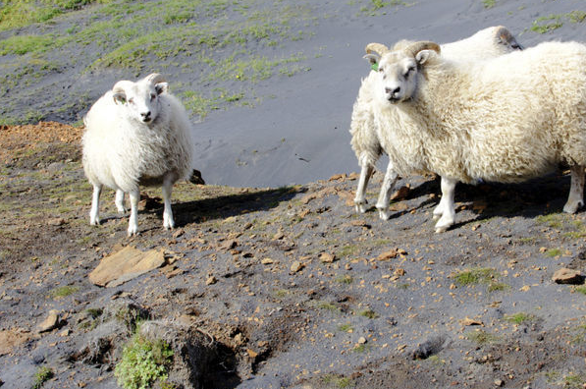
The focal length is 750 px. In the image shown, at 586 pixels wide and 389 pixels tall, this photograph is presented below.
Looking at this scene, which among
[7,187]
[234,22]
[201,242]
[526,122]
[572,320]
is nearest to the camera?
[572,320]

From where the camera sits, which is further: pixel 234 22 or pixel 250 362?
pixel 234 22

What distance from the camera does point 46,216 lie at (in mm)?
13668

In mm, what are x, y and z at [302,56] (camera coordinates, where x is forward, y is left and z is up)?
(30117, -400, 5591)

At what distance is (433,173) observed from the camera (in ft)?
37.7

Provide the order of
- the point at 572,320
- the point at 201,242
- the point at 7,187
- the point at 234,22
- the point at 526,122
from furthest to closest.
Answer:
the point at 234,22 → the point at 7,187 → the point at 201,242 → the point at 526,122 → the point at 572,320

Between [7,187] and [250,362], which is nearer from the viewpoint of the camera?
[250,362]

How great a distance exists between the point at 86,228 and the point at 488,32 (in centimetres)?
741

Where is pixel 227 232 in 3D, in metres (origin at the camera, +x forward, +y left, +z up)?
(11.50, 1.00, -0.57)

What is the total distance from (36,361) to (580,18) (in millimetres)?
22027

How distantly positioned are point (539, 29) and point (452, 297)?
19.9 meters

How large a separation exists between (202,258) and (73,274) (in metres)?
1.85

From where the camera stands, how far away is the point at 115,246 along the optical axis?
11.5m

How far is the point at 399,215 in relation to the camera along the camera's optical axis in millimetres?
10964

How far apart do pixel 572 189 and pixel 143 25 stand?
1328 inches

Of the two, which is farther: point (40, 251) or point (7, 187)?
point (7, 187)

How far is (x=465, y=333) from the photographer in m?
6.95

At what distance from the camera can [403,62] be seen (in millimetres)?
9592

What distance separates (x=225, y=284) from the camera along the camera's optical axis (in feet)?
29.6

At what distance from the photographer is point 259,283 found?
29.4ft

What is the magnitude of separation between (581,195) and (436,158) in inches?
75.1

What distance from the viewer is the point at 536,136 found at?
8961mm

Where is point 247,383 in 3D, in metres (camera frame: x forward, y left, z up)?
(7.05, 0.42, -1.76)
